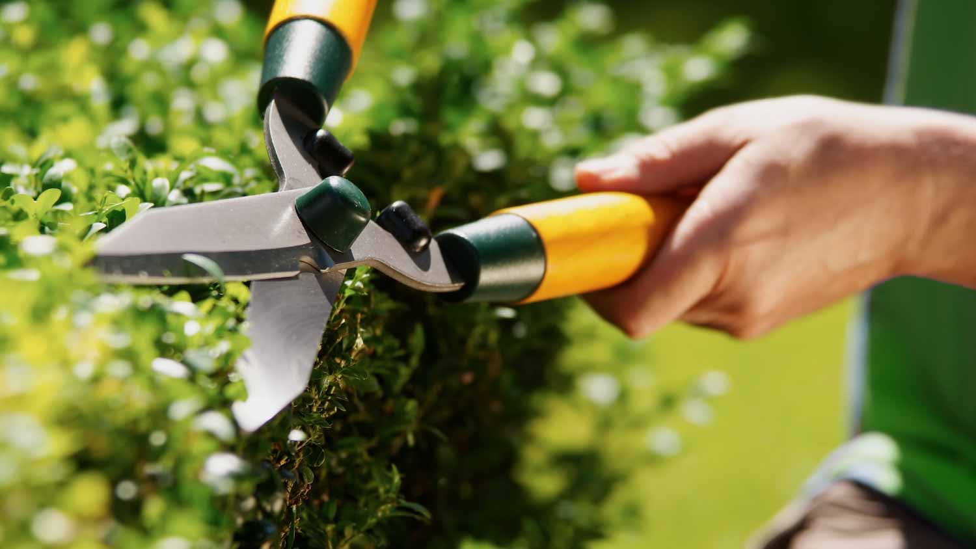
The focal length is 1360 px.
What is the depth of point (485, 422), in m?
0.755
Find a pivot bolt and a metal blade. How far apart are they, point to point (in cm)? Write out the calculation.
Pivot bolt: at (335, 212), depth: about 53.8 cm
Metal blade: at (211, 238), depth: about 51.0 cm
Gap across the image: about 4.5 cm
Depth gap = 53.8 - 51.0 = 2.8 cm
Total distance = sqrt(gap across the image^2 + depth gap^2) = sqrt(4.5^2 + 2.8^2) = 5.3 cm
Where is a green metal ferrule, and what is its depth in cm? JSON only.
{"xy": [495, 259], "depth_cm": 59.7}
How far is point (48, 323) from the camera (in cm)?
44.6
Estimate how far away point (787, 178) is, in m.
0.674
